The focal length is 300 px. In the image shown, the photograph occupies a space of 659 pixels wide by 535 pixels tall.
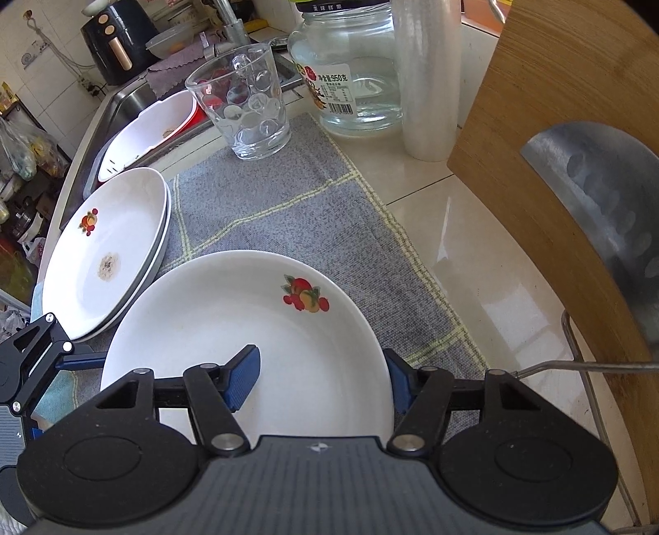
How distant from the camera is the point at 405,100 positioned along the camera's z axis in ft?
0.662

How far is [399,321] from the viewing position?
17.2 cm

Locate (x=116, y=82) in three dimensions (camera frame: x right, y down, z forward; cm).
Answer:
(-68.5, -67.8, 69.9)

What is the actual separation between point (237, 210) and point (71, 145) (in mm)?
1949

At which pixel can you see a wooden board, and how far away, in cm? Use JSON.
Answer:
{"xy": [511, 130], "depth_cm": 10.4}

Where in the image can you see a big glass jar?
(350, 70)

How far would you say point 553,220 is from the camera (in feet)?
0.325

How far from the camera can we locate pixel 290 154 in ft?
0.878

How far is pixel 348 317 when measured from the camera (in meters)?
0.137

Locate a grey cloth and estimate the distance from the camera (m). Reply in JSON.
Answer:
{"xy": [288, 205], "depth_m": 0.237}

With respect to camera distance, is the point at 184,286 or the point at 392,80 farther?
the point at 392,80

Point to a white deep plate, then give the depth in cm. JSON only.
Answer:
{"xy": [230, 329], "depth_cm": 16.6}

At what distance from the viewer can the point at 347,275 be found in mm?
194

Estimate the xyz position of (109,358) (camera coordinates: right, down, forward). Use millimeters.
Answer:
(-119, 43, 141)

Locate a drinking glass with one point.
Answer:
[247, 111]

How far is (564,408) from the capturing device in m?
0.123

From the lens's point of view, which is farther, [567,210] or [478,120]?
[478,120]

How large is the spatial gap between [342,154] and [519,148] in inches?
6.67

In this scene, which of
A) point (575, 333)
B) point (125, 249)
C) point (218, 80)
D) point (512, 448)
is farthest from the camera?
point (125, 249)

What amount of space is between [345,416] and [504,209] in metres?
0.125

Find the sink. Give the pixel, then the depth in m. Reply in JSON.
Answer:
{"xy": [123, 103], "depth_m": 0.637}

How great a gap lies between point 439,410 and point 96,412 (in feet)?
0.281

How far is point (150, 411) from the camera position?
0.205 ft
